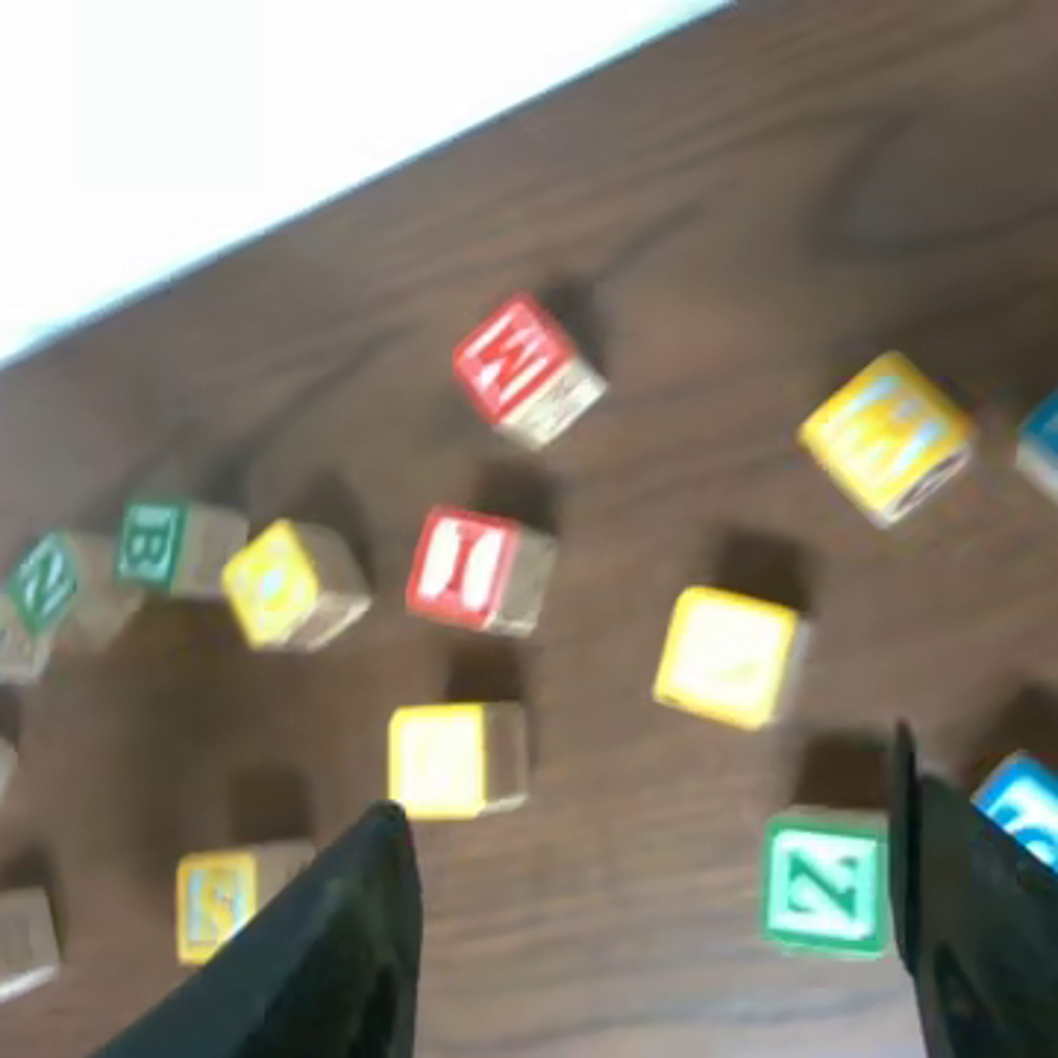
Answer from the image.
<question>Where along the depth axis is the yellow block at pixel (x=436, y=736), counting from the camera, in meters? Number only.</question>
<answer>0.273</answer>
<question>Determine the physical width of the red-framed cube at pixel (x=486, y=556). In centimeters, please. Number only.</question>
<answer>3.9</answer>
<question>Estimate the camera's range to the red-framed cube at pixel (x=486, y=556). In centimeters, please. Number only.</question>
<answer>27.7</answer>
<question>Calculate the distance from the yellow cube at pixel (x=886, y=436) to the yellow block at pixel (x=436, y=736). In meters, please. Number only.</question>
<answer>0.149</answer>
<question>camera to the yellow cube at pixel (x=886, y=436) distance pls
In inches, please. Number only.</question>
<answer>9.5</answer>
